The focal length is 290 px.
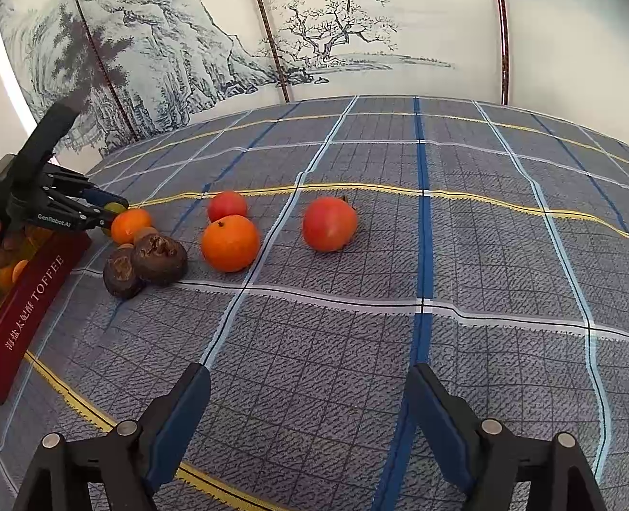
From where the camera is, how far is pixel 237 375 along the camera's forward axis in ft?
0.43

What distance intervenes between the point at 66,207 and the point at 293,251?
212 millimetres

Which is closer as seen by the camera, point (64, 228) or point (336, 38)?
point (64, 228)

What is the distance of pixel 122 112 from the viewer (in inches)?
26.60

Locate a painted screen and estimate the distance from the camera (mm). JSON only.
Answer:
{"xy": [310, 36], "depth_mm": 508}

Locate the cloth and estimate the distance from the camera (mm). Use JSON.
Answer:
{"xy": [501, 274], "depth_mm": 146}

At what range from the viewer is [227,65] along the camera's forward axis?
58.1 cm

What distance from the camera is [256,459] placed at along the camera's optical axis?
0.10 meters

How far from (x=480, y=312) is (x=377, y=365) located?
0.203 ft

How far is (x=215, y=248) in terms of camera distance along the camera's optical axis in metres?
0.18

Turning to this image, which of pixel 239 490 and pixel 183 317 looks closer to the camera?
pixel 239 490

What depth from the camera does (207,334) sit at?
15.4 centimetres

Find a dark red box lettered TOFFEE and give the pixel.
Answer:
[33,298]

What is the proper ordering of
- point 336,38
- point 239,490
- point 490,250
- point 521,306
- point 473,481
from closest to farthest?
1. point 473,481
2. point 239,490
3. point 521,306
4. point 490,250
5. point 336,38

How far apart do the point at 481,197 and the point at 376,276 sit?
118mm

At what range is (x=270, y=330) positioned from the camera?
0.15m

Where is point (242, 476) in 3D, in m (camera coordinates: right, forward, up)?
(-0.030, 0.095, -0.092)

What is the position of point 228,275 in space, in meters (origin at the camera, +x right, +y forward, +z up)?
(-0.056, 0.187, -0.013)

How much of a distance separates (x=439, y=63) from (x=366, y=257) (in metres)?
0.55

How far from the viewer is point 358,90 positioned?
1.867ft
